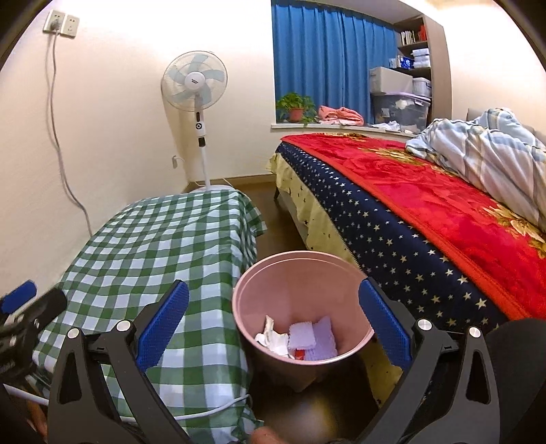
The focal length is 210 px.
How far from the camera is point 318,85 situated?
196.5 centimetres

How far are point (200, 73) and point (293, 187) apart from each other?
0.957m

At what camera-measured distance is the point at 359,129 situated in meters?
1.646

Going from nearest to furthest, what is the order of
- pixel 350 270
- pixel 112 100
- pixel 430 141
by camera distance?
pixel 350 270
pixel 112 100
pixel 430 141

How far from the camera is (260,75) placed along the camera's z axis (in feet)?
4.437

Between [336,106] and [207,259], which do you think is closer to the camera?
[207,259]

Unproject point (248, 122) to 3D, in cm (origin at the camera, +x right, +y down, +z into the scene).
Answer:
(-19.2, -81.7, 153.0)

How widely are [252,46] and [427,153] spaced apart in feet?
4.847

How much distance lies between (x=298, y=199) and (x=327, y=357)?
565 mm

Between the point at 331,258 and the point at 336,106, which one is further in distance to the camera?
the point at 336,106

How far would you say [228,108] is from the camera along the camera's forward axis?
1.440 metres

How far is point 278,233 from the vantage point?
45.01 inches

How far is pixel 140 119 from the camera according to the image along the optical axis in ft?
2.629

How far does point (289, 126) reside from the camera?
1.594 metres

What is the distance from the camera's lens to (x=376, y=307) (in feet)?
0.284

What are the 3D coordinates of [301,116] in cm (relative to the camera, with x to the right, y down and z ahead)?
(27.5, -101.5, 178.2)

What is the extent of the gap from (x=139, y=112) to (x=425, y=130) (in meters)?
1.491
